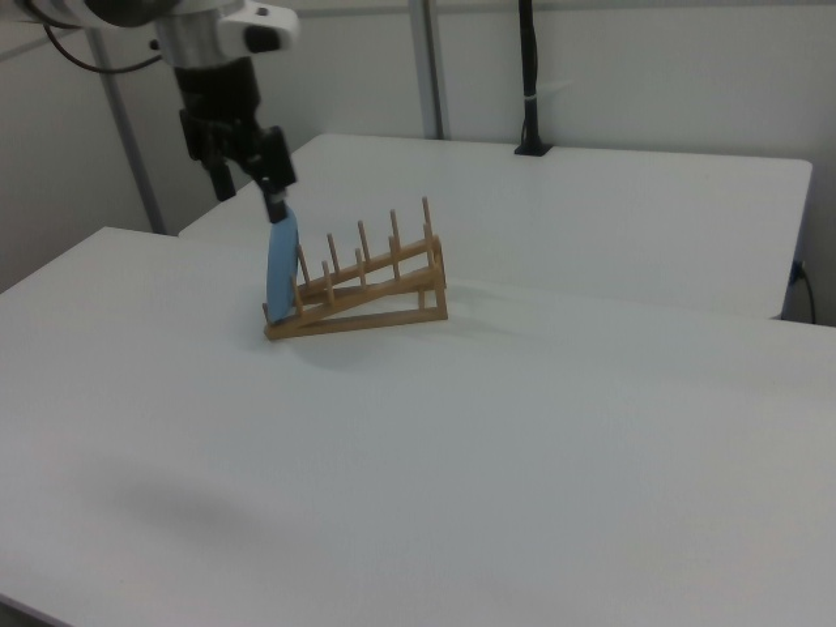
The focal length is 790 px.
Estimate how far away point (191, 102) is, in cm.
76.3
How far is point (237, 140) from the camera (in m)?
0.791
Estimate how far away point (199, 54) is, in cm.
72.2
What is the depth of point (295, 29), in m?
0.748
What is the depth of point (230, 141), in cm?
79.1
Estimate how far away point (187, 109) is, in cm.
77.6
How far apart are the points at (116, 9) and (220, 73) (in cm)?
13.1
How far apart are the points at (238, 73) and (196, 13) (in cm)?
6.8
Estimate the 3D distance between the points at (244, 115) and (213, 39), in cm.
7.9
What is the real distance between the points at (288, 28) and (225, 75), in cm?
7.5
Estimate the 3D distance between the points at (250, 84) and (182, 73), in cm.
6.4
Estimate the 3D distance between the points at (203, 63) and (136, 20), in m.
0.088
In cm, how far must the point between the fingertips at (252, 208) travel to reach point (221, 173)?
5.4
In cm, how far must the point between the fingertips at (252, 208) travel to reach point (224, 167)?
5.7
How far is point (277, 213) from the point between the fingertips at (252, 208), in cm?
5.8
